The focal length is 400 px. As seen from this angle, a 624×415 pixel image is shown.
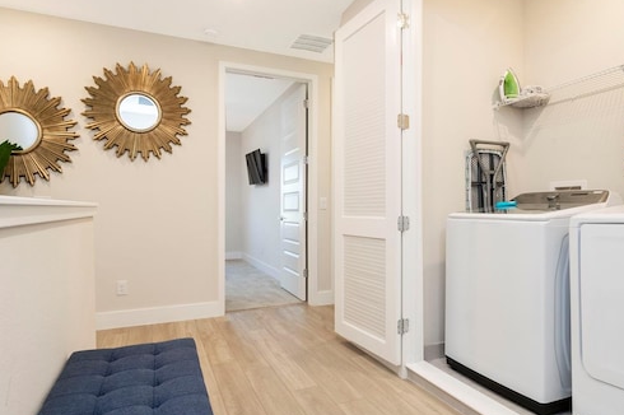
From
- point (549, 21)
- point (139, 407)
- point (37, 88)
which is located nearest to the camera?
point (139, 407)

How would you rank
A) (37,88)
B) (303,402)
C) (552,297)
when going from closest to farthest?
1. (552,297)
2. (303,402)
3. (37,88)

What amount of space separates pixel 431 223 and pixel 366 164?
1.85ft

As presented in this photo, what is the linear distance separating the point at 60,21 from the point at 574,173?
4087 mm

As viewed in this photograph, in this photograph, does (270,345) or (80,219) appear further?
(270,345)

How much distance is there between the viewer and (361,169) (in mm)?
2649

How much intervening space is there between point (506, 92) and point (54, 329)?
2.74 meters

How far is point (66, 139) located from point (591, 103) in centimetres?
387

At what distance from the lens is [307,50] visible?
3982 mm

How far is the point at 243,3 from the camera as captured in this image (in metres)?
3.12

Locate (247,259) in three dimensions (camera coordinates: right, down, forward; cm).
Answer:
(-119, 97, 749)

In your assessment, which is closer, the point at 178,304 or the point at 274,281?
the point at 178,304

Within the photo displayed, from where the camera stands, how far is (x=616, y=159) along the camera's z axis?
2220 mm

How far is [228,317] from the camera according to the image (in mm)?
3737

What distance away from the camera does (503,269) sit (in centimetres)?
190

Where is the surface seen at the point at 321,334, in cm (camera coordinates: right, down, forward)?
(8, 102, 316)

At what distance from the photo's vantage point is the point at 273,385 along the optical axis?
7.43 feet

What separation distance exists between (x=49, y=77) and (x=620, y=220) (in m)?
3.97

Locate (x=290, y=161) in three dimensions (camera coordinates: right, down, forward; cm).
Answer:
(-25, -57, 491)

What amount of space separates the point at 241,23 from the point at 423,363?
3.02m

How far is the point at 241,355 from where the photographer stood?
274 centimetres

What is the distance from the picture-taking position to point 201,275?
3.76 metres

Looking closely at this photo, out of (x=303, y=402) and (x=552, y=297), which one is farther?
(x=303, y=402)
